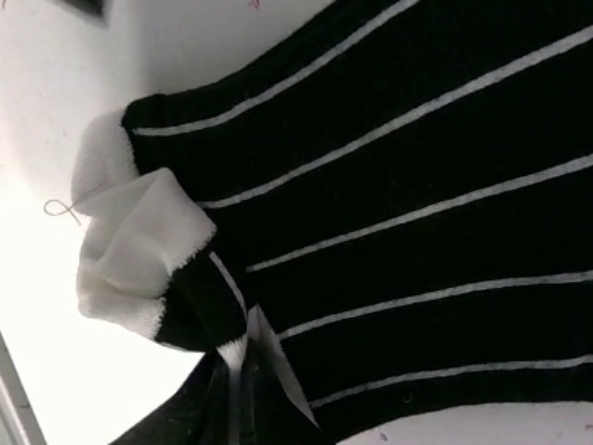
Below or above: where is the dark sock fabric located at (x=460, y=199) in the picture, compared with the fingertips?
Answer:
above
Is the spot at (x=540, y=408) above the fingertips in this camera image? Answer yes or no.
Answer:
no
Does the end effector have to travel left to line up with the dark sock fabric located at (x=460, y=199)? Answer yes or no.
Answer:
no
